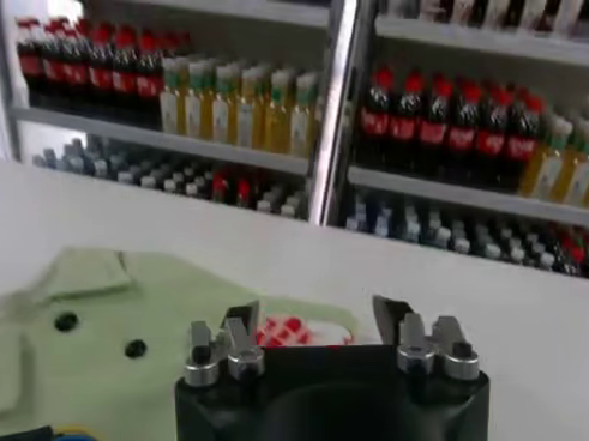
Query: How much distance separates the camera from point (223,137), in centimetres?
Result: 108.4 cm
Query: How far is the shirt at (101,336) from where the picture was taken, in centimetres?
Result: 29.4 cm
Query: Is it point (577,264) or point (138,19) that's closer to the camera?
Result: point (577,264)
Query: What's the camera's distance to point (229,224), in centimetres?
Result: 49.2 cm
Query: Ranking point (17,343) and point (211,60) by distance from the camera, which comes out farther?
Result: point (211,60)
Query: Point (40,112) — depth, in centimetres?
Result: 115.8 cm
